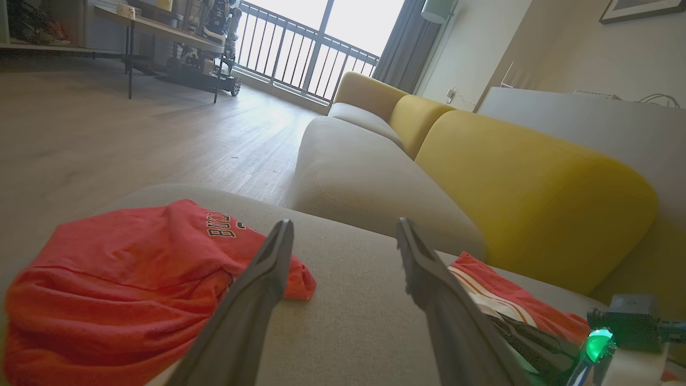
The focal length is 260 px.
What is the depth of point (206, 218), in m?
0.28
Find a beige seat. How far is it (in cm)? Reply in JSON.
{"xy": [363, 186], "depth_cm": 71.6}
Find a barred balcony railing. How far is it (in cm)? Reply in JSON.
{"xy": [301, 59], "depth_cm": 313.6}
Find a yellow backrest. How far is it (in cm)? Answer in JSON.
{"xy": [558, 204], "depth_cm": 64.6}
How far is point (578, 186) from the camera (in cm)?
62.4
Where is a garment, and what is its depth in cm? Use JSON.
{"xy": [115, 295], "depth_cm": 18.8}
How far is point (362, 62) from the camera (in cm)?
315.0
